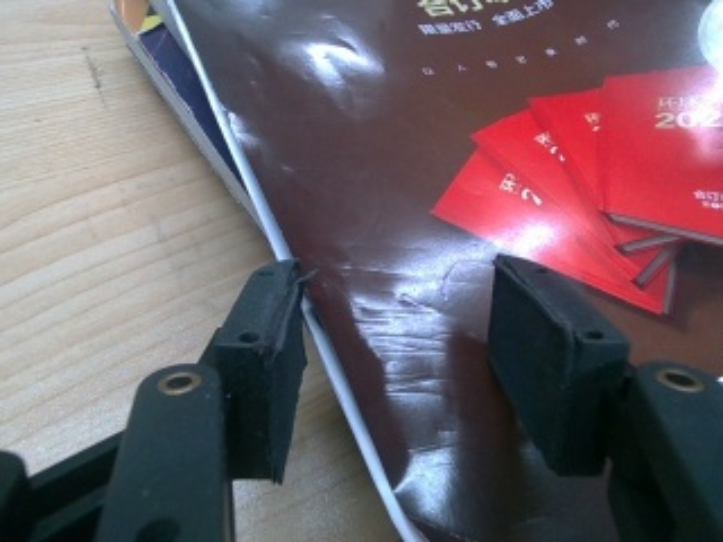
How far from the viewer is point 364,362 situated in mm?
96

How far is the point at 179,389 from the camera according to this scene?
6.5cm

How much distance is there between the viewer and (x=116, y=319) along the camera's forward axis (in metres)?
0.14

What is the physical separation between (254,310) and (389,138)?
0.08 metres

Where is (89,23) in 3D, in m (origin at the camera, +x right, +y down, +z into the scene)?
(-0.121, -0.110, 0.212)

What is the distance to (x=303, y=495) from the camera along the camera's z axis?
4.77 inches

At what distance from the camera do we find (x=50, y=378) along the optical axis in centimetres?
12.8

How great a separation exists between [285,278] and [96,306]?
0.08 metres

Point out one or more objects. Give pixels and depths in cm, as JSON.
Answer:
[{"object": "magazine", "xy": [500, 145], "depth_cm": 13.7}]

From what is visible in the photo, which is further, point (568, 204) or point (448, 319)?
point (568, 204)

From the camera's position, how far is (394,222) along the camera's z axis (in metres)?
0.12

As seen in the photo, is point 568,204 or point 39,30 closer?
point 568,204

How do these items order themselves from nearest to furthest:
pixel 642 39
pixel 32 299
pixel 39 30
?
pixel 32 299 → pixel 642 39 → pixel 39 30

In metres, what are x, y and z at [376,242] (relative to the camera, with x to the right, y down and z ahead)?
(0.003, -0.006, 0.112)

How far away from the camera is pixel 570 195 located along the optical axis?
12.4cm

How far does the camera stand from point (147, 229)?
157mm

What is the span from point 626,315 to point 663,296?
0.033 ft

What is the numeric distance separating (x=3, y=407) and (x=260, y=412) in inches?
3.68
